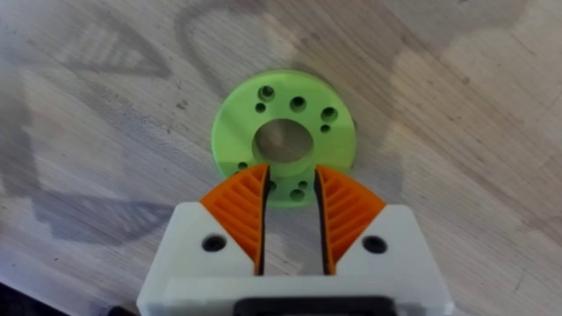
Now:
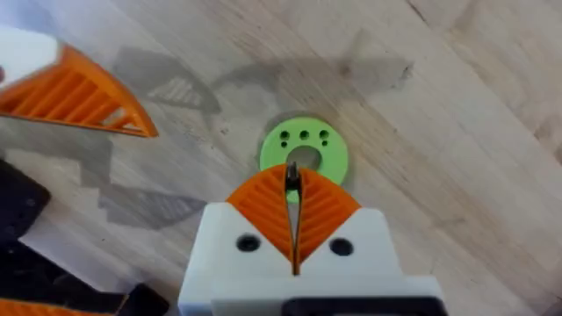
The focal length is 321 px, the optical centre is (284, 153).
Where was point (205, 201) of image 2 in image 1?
[172, 206]
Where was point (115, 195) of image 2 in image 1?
[54, 204]
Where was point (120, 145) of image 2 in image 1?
[40, 137]
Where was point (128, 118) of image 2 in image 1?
moved
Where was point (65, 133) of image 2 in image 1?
out of view
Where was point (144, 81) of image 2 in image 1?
[43, 35]
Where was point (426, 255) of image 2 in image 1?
[509, 266]
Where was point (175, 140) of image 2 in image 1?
[112, 123]
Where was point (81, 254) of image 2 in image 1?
[35, 276]
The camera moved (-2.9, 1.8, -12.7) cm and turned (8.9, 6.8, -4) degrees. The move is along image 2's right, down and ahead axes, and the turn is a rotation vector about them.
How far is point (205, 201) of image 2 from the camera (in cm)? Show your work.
Match in image 1: (172, 206)
Lens distortion: small
Without the rotation = (172, 206) rotated by (-8.9, -6.8, 4) degrees = (116, 253)
Parallax in x = 116 − 205 = -89 px
Pixels from centre = 116 − 284 = -168 px
Depth = (focal length × move right − pixels from centre × move ahead) / parallax = (321 × (-2.9) − (-168) × (-12.7)) / (-89) = (-930.9 − 2133.6) / (-89) = -3064.5 / (-89) = 34.4 cm
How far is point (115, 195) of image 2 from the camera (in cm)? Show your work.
Match in image 1: (54, 204)
Lens distortion: small
Without the rotation = (54, 204) rotated by (-8.9, -6.8, 4) degrees = (-25, 245)
Parallax in x = -25 − 115 = -140 px
Pixels from centre = -25 − 284 = -309 px
Depth = (focal length × move right − pixels from centre × move ahead) / parallax = (321 × (-2.9) − (-309) × (-12.7)) / (-140) = (-930.9 − 3924.3) / (-140) = -4855.2 / (-140) = 34.7 cm
